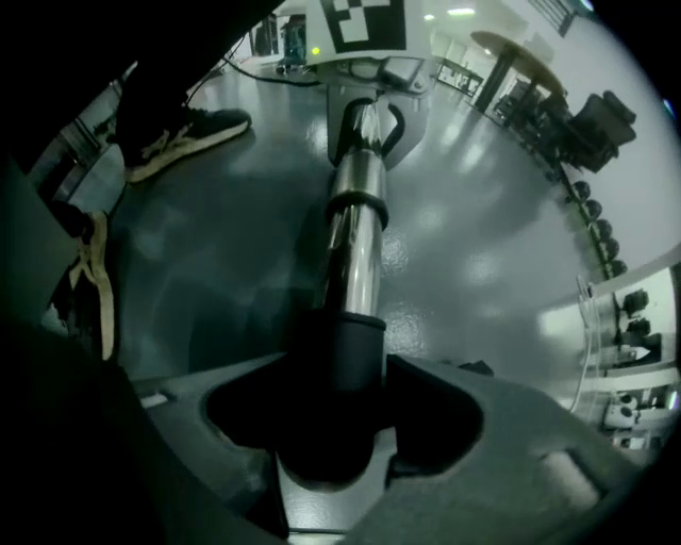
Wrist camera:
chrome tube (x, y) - [356, 234]
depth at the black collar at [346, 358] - 0.068 m
